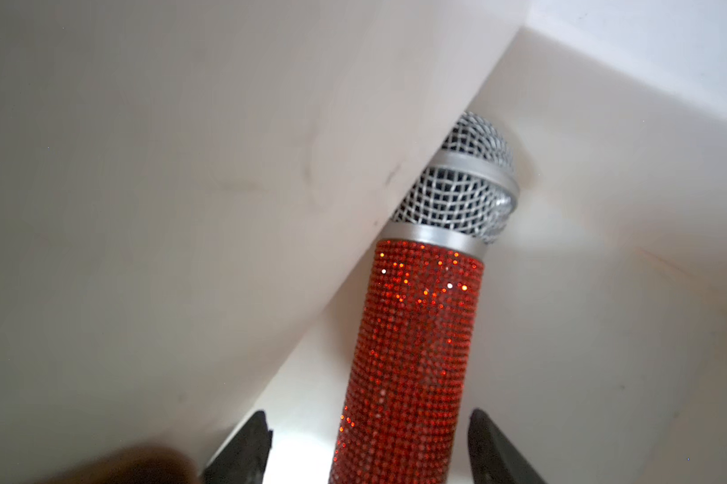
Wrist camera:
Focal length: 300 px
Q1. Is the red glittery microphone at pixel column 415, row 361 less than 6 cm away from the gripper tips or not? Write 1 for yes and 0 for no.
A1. 1

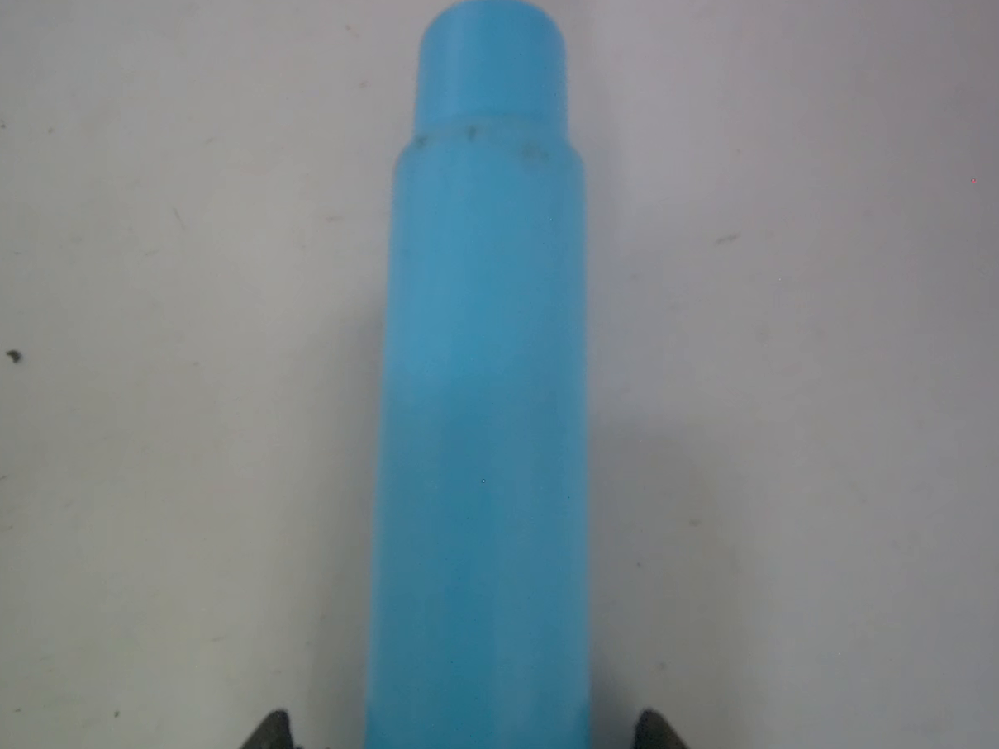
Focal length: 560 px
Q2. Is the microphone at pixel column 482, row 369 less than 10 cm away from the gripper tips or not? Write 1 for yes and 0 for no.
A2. 1

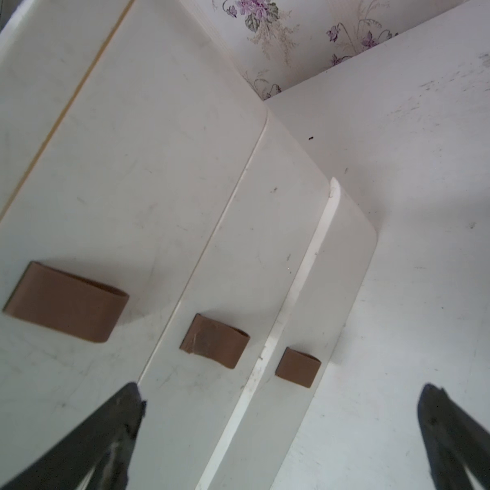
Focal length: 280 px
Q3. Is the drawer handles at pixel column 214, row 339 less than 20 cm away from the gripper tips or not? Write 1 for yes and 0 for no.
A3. 1

